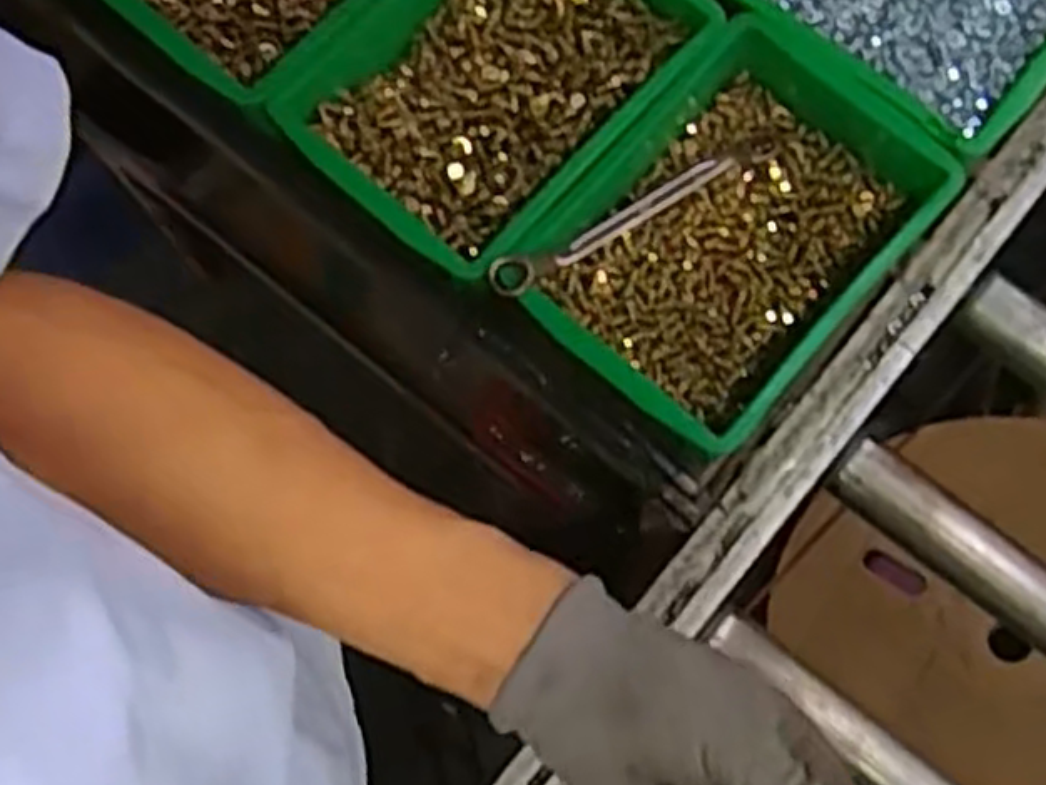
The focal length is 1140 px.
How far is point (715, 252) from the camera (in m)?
0.683
